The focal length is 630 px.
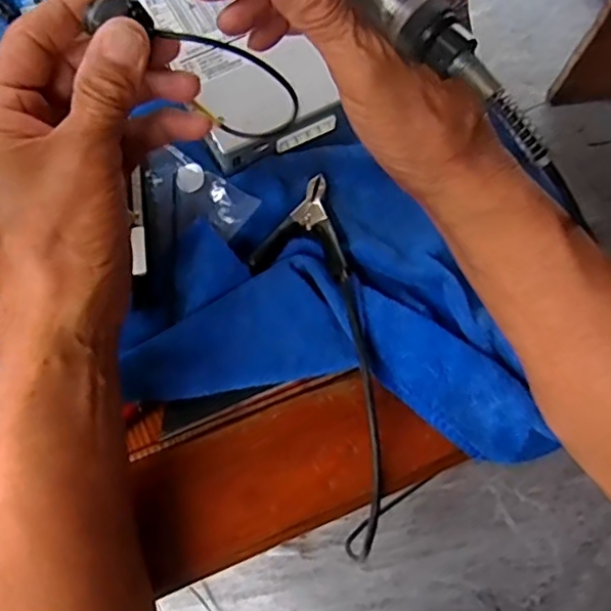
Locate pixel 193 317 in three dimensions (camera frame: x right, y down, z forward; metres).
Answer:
(-0.061, 0.006, 0.342)

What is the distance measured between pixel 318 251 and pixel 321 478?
4.90 inches

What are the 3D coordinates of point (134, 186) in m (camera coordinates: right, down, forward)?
(-0.106, -0.073, 0.382)

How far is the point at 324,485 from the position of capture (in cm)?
33.1

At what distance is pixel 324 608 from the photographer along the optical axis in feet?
2.280

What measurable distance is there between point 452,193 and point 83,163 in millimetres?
157

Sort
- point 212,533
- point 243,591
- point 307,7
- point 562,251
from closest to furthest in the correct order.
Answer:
point 307,7, point 562,251, point 212,533, point 243,591

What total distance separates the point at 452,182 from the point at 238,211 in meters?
0.149

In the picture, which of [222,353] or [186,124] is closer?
[186,124]

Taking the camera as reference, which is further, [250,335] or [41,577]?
[250,335]

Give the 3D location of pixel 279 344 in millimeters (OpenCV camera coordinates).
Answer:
(-14, 21, 347)

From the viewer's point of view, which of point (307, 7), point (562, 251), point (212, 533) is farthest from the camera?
point (212, 533)

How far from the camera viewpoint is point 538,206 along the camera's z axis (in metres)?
0.275

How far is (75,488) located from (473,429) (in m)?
0.198

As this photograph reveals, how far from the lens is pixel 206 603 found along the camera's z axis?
687 mm

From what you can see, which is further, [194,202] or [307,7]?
[194,202]

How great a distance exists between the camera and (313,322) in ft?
1.152

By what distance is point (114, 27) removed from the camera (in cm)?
24.4

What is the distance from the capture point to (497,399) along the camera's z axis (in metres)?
0.337

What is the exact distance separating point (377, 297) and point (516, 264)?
8.5 cm

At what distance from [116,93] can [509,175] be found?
0.555 ft

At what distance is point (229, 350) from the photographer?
1.122 feet

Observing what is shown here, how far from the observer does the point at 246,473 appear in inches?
12.91
